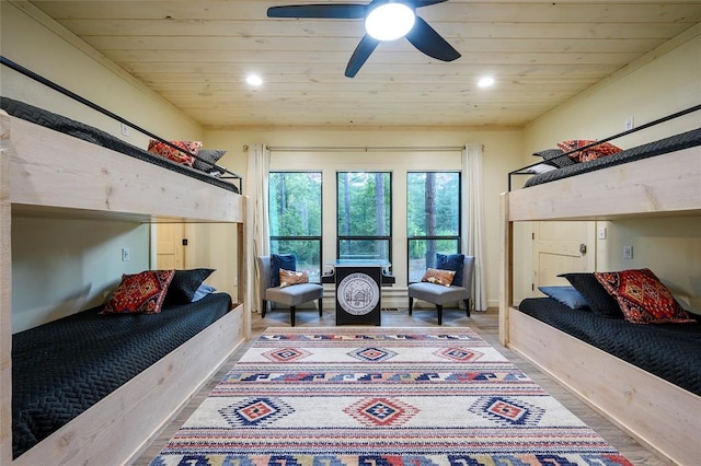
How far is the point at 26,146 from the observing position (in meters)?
0.95

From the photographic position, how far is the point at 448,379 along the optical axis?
2.23 m

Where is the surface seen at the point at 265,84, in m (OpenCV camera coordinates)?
(-0.85, -1.48, 3.11)

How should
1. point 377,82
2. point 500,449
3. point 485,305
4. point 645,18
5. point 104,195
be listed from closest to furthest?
1. point 104,195
2. point 500,449
3. point 645,18
4. point 377,82
5. point 485,305

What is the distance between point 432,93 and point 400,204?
4.97 feet

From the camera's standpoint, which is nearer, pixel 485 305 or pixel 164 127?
pixel 164 127

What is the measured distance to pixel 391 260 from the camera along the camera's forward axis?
4379 mm

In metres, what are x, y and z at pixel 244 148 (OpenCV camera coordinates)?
(-1.46, -1.17, 4.29)

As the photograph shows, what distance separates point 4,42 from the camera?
1.88 metres

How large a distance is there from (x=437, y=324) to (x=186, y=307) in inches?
103

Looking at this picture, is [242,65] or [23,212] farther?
[242,65]

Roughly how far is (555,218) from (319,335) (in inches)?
92.1

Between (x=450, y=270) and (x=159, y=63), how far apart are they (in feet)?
12.4

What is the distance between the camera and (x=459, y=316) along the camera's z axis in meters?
3.92

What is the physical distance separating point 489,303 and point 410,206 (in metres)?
1.74

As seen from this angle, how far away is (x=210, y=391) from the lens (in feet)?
6.84

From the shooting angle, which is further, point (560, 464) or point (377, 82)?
point (377, 82)

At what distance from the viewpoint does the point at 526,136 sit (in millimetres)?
4293

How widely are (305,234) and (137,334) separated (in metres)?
2.80

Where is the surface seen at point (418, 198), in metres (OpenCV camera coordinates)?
(0.98, -0.49, 4.43)

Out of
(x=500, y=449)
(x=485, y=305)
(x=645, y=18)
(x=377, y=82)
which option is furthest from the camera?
(x=485, y=305)

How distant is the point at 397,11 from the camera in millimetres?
1694

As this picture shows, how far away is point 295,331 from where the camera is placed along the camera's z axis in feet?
10.8
